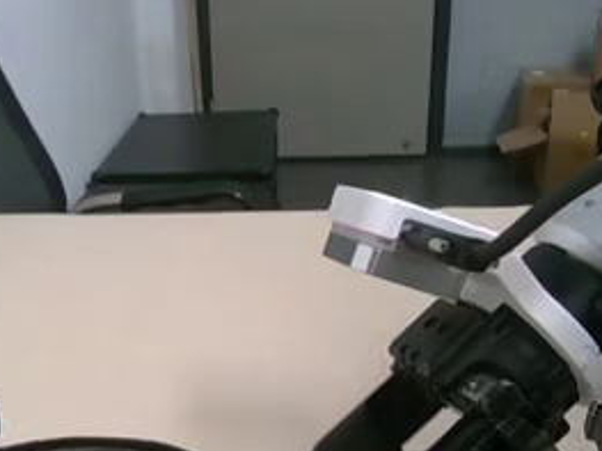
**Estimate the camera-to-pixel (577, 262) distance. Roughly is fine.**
32 centimetres.

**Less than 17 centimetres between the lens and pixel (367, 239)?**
No.

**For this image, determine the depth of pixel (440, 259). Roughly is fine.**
31 centimetres.

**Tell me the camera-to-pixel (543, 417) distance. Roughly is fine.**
30 centimetres.

